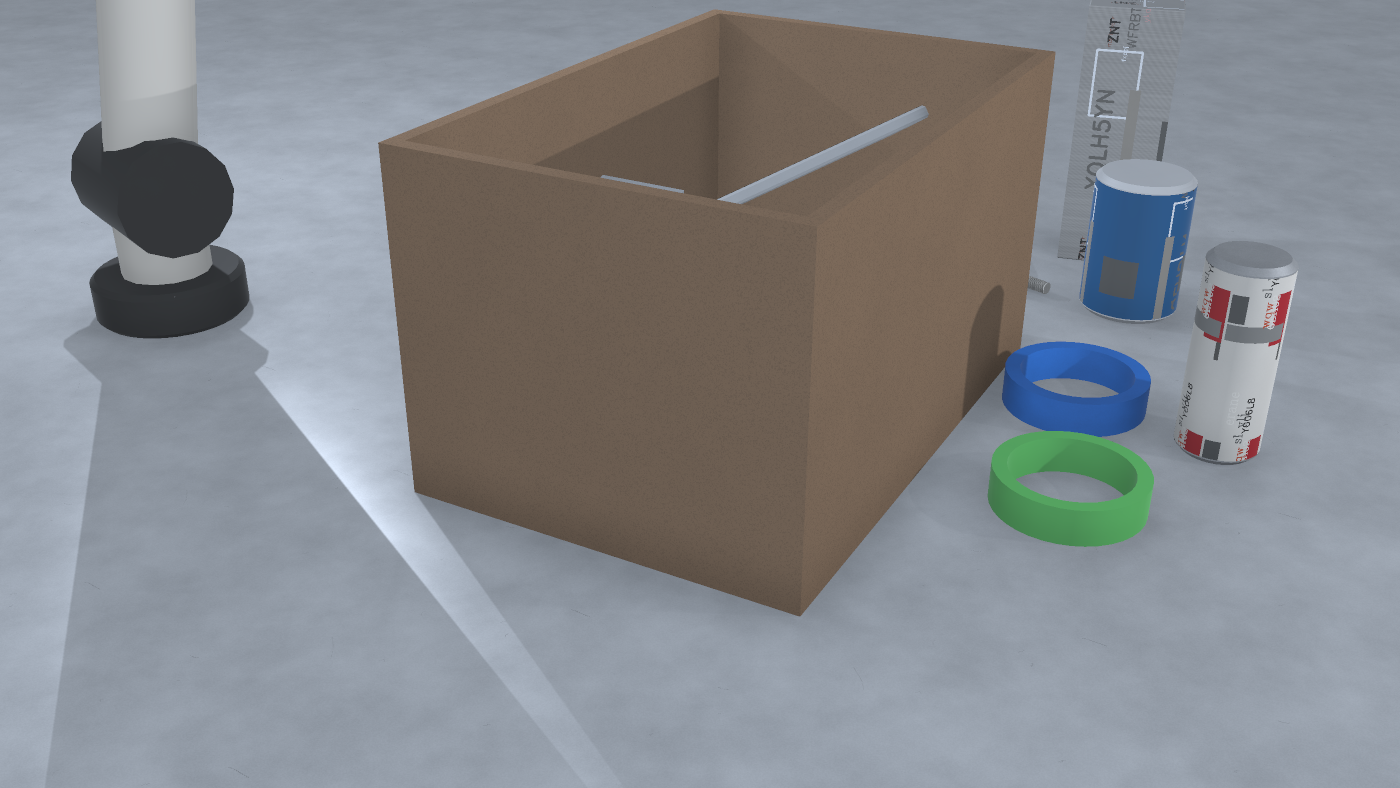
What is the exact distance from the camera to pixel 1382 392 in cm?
98.7

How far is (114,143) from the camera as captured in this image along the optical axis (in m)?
1.017

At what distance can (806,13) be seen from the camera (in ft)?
6.708

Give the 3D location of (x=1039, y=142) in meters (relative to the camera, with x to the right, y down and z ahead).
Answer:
(0.231, -0.171, 0.963)

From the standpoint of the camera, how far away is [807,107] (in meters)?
1.043

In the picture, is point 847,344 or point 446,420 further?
point 446,420

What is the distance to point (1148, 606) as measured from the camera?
2.500 feet

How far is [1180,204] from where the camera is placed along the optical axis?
104.4cm

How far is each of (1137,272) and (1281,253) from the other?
0.209 metres

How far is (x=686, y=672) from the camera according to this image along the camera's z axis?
71.1cm

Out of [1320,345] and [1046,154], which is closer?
[1320,345]

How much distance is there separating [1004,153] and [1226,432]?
22.2 centimetres

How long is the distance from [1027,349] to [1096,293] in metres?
0.134

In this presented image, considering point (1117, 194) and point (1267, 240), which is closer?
point (1117, 194)

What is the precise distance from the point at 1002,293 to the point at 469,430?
0.382m

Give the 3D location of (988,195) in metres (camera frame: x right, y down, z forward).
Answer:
(0.180, -0.124, 0.885)

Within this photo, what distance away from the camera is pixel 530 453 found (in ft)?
2.631
